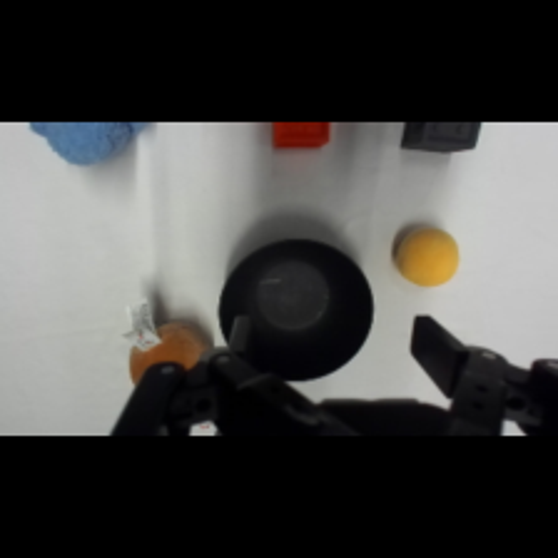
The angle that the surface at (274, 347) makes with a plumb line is 42 deg.
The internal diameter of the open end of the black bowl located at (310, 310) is 15.8 cm.
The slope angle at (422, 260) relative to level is 26 deg.
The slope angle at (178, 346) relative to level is 25 deg.
